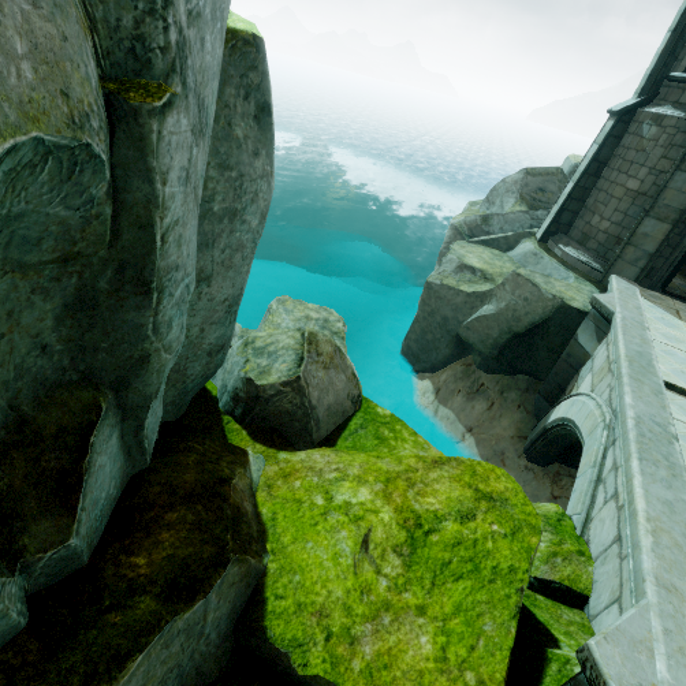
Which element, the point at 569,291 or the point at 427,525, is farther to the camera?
the point at 569,291

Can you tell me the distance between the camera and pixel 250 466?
4420 millimetres

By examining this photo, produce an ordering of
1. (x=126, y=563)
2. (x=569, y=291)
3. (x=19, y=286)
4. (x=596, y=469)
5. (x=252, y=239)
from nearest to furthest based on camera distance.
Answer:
(x=19, y=286) < (x=126, y=563) < (x=252, y=239) < (x=596, y=469) < (x=569, y=291)

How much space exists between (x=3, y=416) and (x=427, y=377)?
534 inches

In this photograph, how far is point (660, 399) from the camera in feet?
23.6

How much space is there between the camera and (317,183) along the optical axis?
68.7 m

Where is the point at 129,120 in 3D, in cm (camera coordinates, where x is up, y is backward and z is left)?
(100, -195, 96)

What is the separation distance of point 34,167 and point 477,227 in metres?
18.5

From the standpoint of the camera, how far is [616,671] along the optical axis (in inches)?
132

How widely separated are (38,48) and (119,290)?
1.25 m

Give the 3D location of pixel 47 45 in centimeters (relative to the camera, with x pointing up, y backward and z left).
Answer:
(103, -149, 103)

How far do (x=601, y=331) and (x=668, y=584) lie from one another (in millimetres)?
7717

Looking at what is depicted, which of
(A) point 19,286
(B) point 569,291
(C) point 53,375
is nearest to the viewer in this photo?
(A) point 19,286

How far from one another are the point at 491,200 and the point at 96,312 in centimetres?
2025

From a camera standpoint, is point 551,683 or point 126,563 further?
point 551,683

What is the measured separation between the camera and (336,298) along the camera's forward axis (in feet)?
78.0

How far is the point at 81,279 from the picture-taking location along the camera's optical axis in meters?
2.30

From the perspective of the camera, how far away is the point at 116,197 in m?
2.13

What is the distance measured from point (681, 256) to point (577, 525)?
9980mm

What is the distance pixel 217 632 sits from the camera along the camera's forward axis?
3188 millimetres

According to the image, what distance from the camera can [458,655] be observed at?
3704 millimetres

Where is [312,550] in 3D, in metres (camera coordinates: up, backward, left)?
(-1.83, -3.78, 0.28)
